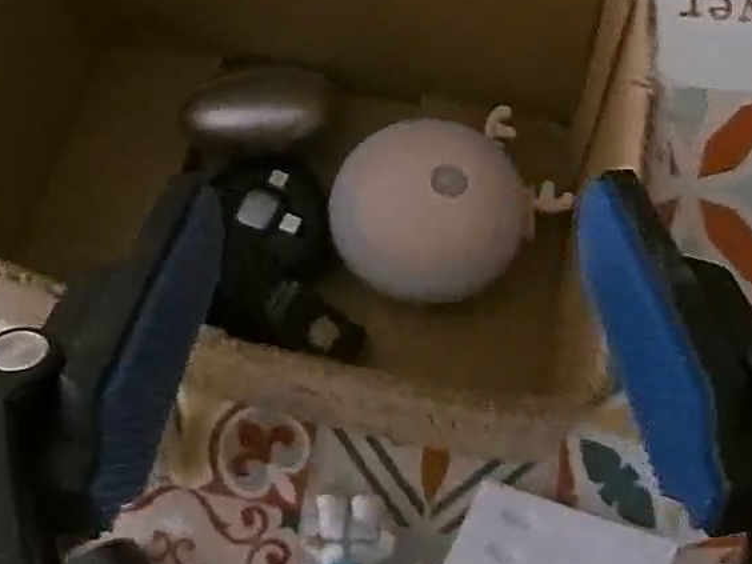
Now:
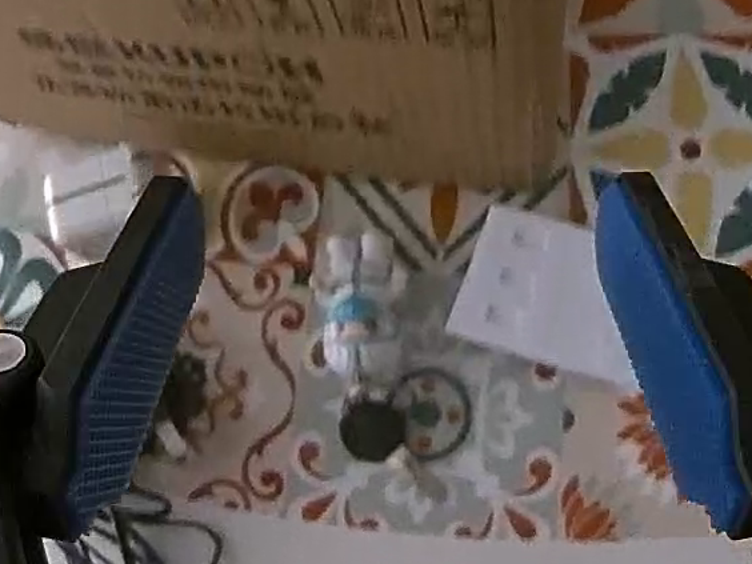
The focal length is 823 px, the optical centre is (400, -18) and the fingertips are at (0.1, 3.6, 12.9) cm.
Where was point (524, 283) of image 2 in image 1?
[509, 556]
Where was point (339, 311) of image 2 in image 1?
out of view
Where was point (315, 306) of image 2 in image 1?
[301, 550]
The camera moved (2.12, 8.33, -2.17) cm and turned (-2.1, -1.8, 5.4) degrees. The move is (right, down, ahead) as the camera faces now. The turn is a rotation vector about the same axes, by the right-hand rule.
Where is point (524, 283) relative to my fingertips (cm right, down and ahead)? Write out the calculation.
Match in image 1: (509, 556)
Lens distortion: too large to triangulate
Depth ≈ 25.4 cm
Right of the camera ≈ 4.0 cm
Down from the camera ≈ 9.8 cm
Offset = (right, down, depth) − fingertips = (4.0, 9.8, 25.4) − (0.1, 3.6, 12.9) = (3.9, 6.2, 12.5) cm
Would closing now pinch that exact spot? no
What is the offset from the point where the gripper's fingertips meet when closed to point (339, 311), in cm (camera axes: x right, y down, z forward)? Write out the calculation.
Match in image 1: out of view, so can't triangulate
Depth ≈ 25.0 cm
Right of the camera ≈ -2.0 cm
Down from the camera ≈ 10.6 cm
Offset = (right, down, depth) − fingertips = (-2.0, 10.6, 25.0) − (0.1, 3.6, 12.9) = (-2.1, 7.0, 12.1) cm
Would closing now pinch that exact spot? no
